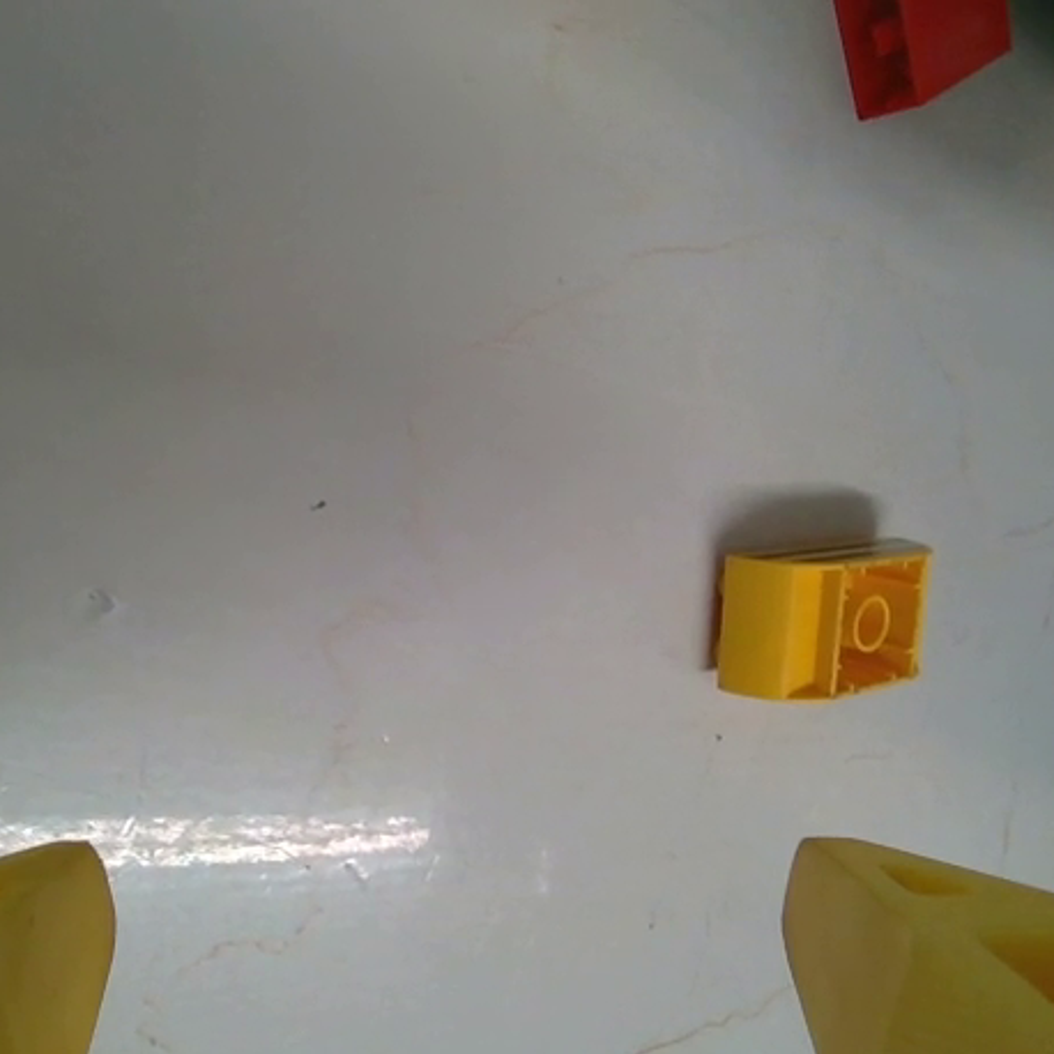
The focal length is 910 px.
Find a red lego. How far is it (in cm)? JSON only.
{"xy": [919, 47], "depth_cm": 19.4}
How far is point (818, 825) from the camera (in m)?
0.247
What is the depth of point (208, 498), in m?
0.145
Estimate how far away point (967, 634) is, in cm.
27.2
